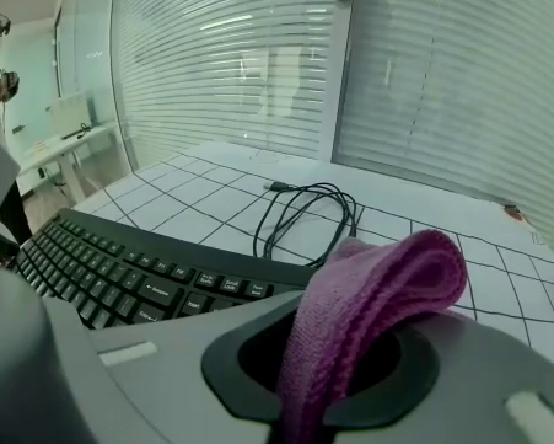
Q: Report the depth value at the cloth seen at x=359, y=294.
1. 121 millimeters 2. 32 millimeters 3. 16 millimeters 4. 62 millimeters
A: 4. 62 millimeters
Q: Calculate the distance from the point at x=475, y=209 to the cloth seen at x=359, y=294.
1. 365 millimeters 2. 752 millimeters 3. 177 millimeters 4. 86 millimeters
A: 1. 365 millimeters
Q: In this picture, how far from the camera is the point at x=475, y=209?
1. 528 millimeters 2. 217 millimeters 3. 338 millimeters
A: 2. 217 millimeters
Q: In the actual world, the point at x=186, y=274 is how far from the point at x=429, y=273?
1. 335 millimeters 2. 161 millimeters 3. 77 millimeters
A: 2. 161 millimeters
